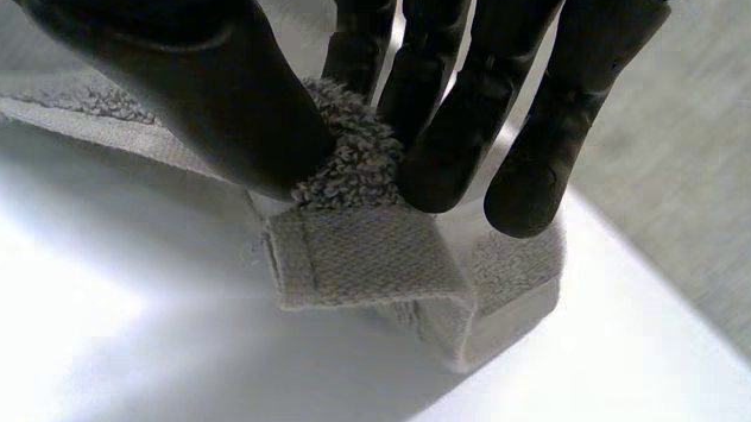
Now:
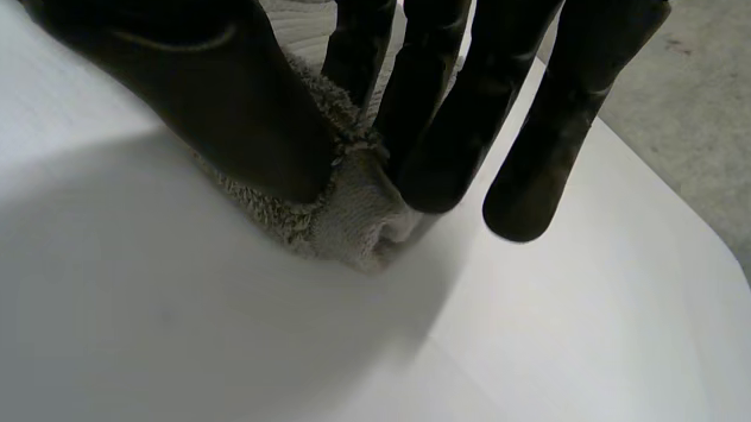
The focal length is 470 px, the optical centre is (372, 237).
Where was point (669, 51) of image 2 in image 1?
out of view
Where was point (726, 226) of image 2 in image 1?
out of view
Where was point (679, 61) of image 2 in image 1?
out of view
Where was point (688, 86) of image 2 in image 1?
out of view
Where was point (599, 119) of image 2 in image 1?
[704, 324]
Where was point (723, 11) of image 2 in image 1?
out of view
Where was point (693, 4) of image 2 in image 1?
out of view
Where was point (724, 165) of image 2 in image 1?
out of view
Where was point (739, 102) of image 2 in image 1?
out of view
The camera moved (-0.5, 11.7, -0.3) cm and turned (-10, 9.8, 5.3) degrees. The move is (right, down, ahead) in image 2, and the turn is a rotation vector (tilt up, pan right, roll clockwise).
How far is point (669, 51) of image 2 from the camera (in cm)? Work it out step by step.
Same point in image 1: out of view, so can't triangulate
Depth: about 53.0 cm
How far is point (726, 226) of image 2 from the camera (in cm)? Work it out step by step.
Same point in image 1: out of view, so can't triangulate
Depth: about 57.4 cm
